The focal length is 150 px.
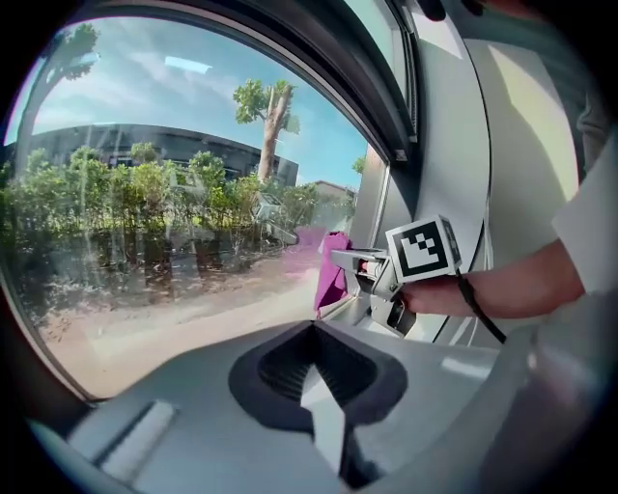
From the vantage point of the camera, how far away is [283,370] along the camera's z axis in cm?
7.0

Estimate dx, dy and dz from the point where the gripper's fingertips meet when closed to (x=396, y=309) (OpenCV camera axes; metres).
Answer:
(0.116, 0.034, 0.074)

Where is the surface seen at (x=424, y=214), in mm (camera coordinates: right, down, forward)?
(405, -122, 436)

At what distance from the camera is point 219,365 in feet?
0.154

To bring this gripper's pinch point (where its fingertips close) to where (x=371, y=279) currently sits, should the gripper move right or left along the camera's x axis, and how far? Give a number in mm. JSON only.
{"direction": "right", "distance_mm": 91}

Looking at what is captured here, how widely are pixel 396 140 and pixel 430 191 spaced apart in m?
0.218

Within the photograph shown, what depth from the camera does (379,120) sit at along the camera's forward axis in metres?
0.282

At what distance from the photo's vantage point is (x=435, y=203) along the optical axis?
40.7 centimetres

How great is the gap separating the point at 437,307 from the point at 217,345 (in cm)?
23.3

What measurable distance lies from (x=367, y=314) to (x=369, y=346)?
0.559 m

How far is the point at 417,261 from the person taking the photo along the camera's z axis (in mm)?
140

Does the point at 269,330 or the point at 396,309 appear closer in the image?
the point at 269,330

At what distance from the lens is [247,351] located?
0.199 feet

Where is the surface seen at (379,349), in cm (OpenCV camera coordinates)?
(3.5, 5.1, 6.1)

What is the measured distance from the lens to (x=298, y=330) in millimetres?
90

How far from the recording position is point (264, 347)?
66mm

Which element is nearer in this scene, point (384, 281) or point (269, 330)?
point (269, 330)

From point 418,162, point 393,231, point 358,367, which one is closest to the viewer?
point 358,367

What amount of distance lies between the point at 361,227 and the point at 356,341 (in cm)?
57.9

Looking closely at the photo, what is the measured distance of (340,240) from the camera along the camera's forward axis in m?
0.269

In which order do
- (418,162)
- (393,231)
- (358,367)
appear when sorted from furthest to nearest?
(418,162)
(393,231)
(358,367)

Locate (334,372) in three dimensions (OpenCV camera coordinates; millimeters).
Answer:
(16, 81, 77)

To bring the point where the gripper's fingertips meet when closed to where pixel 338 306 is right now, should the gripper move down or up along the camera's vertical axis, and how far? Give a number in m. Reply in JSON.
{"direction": "down", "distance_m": 0.175}

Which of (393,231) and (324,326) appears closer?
(324,326)

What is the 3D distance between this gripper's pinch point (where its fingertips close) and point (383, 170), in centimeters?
59.0

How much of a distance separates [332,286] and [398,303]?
125mm

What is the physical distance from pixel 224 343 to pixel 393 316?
214 mm
